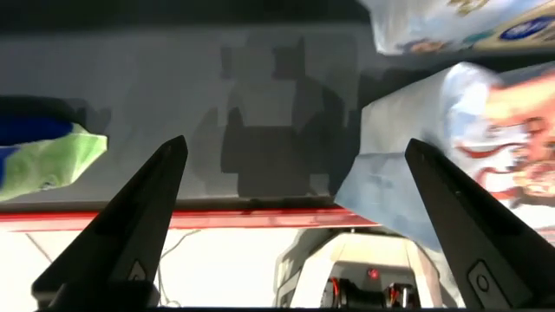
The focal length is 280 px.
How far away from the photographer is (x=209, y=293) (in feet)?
3.770

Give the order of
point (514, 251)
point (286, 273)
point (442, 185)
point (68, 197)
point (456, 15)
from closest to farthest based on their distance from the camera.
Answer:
point (514, 251) < point (442, 185) < point (456, 15) < point (68, 197) < point (286, 273)

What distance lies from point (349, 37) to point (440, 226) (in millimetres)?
169

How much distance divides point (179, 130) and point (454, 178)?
0.183 metres

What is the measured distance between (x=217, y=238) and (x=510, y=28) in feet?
3.562

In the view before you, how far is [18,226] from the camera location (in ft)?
0.720

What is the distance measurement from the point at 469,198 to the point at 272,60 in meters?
0.173

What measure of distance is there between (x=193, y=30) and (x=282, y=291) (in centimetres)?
88.4

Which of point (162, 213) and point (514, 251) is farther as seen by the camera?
point (162, 213)

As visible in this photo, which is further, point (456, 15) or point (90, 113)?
point (90, 113)

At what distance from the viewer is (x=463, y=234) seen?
0.087 m

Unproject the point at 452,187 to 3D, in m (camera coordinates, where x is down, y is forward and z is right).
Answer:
(0.009, 0.094, 0.057)

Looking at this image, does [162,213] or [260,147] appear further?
[260,147]

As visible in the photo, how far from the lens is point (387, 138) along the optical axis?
170 millimetres

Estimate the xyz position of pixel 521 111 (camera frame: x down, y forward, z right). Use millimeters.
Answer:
(-19, 110, 93)

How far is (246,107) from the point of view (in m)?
0.220

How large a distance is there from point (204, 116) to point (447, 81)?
16.2cm

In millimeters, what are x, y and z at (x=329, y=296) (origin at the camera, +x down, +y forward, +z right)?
(420, 887, 159)

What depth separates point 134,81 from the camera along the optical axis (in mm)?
221

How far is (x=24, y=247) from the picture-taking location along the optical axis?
114.9 centimetres

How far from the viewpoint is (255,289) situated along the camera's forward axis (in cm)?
114.2

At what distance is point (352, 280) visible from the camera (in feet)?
2.863

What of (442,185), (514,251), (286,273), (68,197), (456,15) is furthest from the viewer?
(286,273)
